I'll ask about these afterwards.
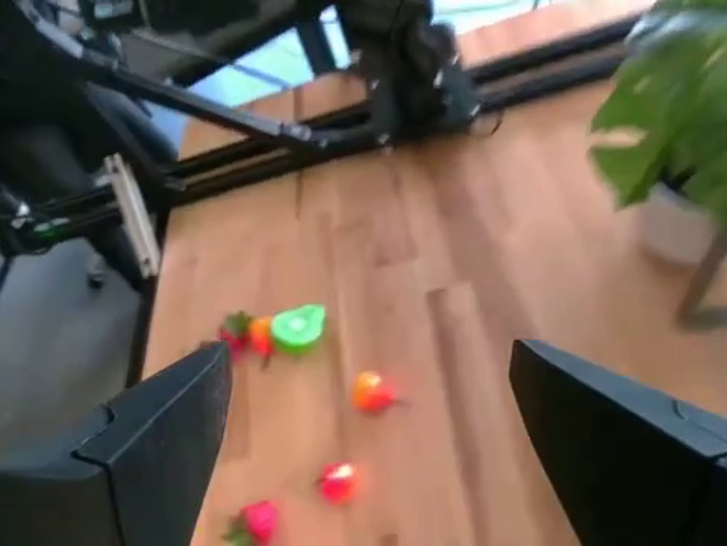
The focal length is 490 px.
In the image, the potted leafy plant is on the right.
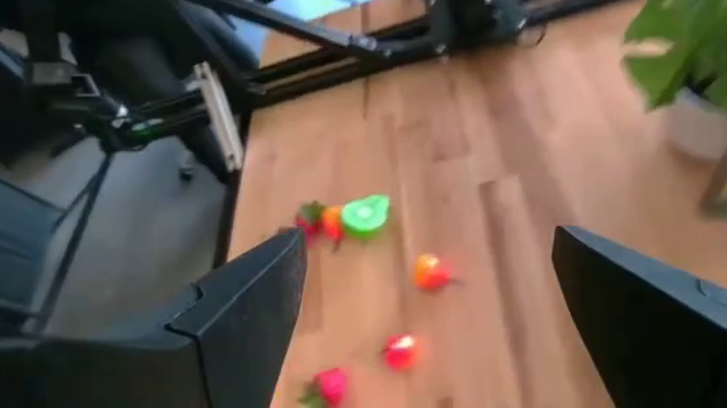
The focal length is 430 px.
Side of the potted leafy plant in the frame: right.
